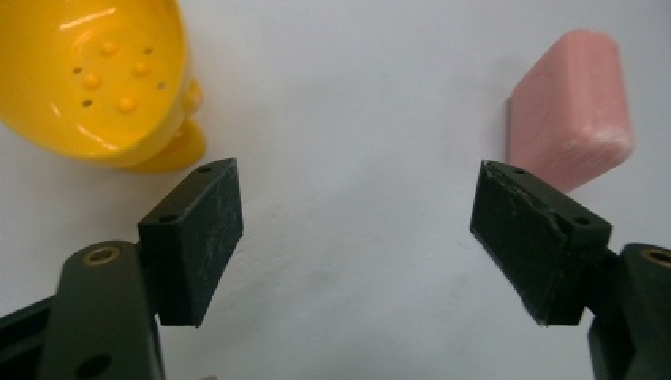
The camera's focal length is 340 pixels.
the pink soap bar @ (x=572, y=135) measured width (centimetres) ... 5.9
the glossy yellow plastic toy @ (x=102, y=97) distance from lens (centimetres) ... 15.3
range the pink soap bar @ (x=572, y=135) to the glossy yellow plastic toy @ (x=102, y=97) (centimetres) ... 20.7
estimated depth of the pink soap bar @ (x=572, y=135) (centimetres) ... 14.6
